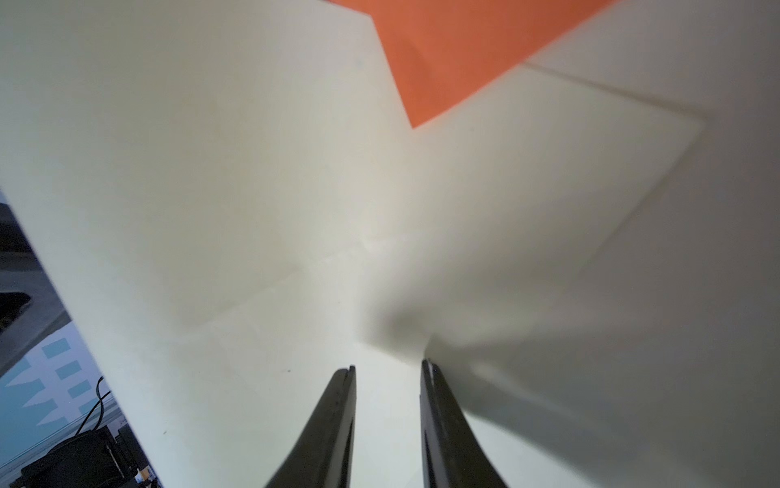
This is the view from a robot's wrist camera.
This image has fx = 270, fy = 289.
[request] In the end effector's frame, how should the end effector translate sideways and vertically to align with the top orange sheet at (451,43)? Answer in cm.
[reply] right: 1.5 cm, up: 9.7 cm
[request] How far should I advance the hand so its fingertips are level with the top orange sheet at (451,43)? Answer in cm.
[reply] 1.1 cm
